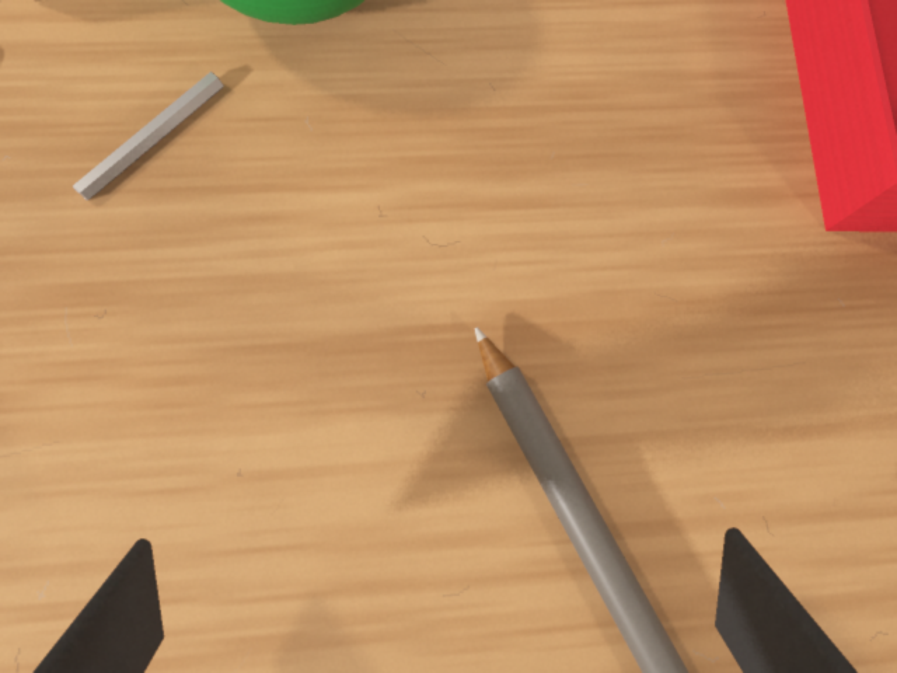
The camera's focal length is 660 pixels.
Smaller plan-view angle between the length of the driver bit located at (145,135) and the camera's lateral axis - 49 deg
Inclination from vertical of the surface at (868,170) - 0 deg
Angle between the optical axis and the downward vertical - 16 deg
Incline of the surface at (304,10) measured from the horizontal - 73 deg
